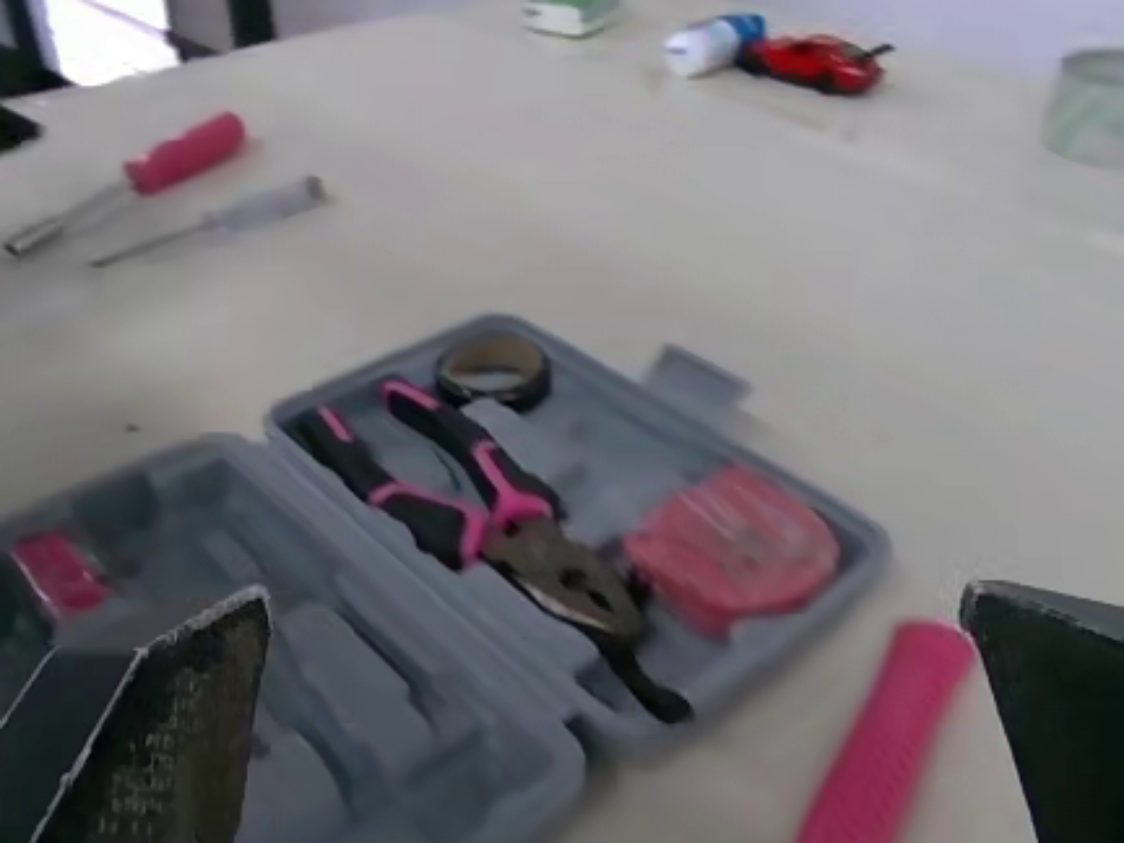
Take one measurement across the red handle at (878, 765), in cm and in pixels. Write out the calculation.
Real size ≈ 2.0 cm
Edge pixels: (842, 748), (917, 784)
Size in the image = √((917 - 842)² + (784 - 748)²) = 83 px
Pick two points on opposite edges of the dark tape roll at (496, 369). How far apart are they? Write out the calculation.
Real size ≈ 4.3 cm
Edge pixels: (439, 364), (550, 374)
Size in the image = √((550 - 439)² + (374 - 364)²) = 111 px
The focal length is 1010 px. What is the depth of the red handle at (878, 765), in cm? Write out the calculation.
Distance from the camera = focal length × real size / size in the image = 1010 × 2.0 / 83 = 24.3 cm
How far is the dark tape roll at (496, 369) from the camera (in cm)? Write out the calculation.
Distance from the camera = focal length × real size / size in the image = 1010 × 4.3 / 111 = 39.1 cm
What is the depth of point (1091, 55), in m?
0.596
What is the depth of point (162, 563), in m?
0.319
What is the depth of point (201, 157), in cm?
57.8
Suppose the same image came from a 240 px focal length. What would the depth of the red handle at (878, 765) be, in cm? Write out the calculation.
Distance from the camera = focal length × real size / size in the image = 240 × 2.0 / 83 = 5.8 cm
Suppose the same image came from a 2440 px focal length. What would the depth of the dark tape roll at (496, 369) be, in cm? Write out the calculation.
Distance from the camera = focal length × real size / size in the image = 2440 × 4.3 / 111 = 94.5 cm
